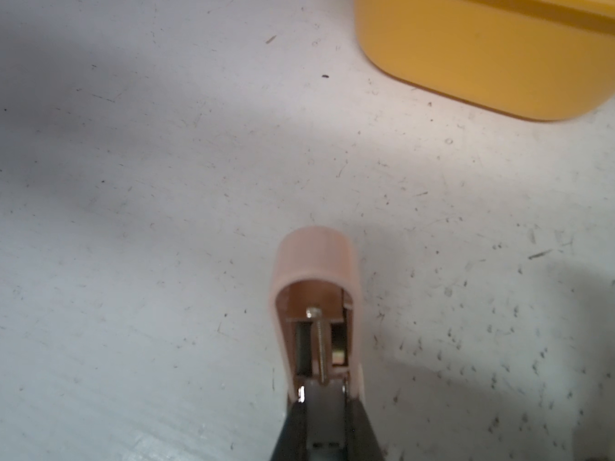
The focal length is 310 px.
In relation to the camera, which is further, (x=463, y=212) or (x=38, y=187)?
(x=38, y=187)

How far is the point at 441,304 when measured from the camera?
0.421 feet

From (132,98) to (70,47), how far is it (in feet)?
0.217

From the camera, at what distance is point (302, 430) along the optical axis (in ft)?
0.257

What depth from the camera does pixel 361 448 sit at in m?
0.070

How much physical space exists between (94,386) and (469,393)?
0.152 m

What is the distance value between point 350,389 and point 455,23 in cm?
14.0

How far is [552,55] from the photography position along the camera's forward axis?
0.392 feet

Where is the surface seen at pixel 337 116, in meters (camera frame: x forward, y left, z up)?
(0.171, -0.017, 0.058)

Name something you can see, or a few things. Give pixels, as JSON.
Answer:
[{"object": "pink stapler", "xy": [317, 264]}]

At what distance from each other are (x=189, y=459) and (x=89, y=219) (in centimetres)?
11.7

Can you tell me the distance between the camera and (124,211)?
0.163m

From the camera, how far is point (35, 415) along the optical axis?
0.428 feet

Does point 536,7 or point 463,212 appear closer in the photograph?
point 536,7

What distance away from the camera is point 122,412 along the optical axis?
12.7 cm

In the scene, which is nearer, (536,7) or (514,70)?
(536,7)

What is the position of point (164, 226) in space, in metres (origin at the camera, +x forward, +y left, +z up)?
(0.157, 0.069, 0.001)

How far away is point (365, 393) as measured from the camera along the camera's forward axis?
11.9 cm
